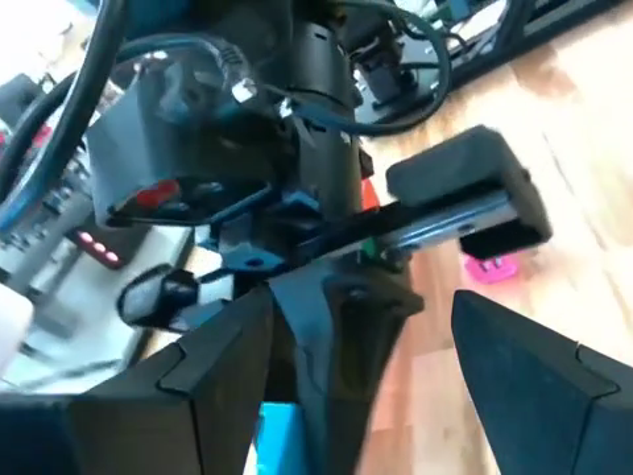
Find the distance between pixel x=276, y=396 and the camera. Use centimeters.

Estimated at 15.1 centimeters.

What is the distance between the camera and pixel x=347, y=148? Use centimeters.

Roughly 18.5 centimeters.

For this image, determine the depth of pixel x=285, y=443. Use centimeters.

13.7 centimeters or so.

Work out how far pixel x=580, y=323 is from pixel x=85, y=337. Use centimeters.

Close to 308.9 centimeters.

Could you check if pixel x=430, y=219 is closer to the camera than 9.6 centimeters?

no

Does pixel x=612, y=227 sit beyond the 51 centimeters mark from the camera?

no

